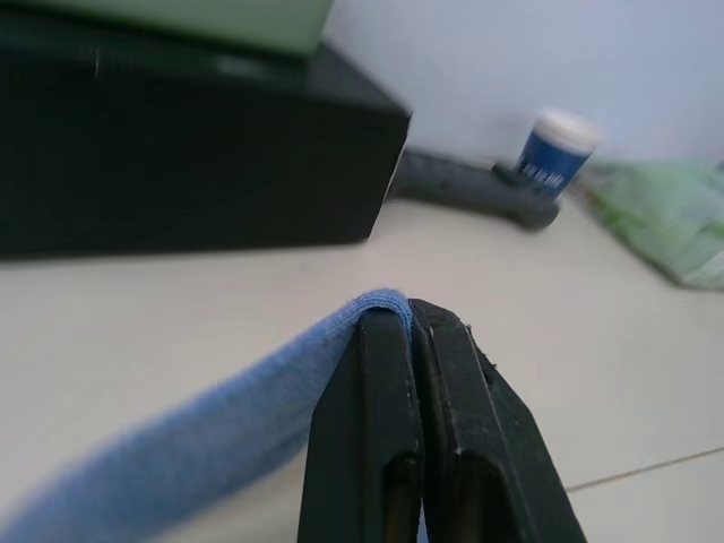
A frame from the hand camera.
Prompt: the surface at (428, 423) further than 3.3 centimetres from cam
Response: yes

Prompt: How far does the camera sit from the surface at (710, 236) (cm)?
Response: about 44.4 centimetres

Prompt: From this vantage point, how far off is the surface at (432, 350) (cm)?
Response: about 7.3 centimetres

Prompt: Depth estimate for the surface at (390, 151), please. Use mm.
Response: about 320 millimetres

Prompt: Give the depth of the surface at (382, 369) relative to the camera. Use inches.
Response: about 2.6 inches

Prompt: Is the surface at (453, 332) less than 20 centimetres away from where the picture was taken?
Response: yes

